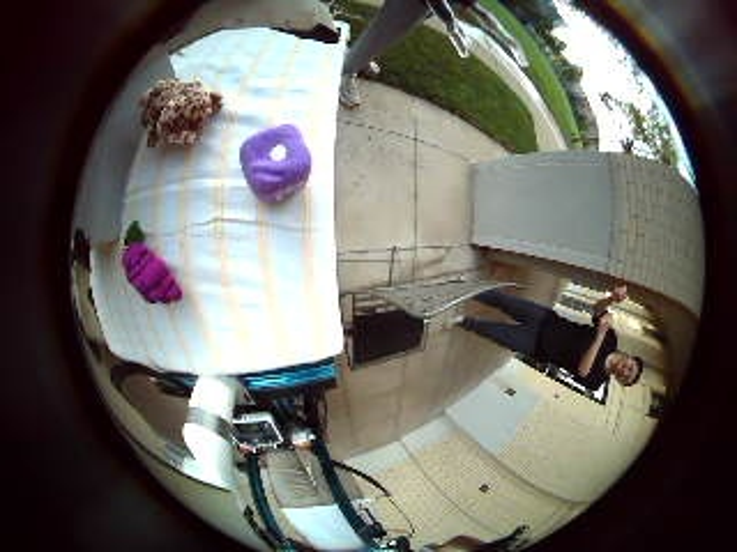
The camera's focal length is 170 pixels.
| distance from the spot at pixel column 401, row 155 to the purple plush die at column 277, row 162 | 114 cm |
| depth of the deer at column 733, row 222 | deer not visible |
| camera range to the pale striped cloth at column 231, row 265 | 19 cm |
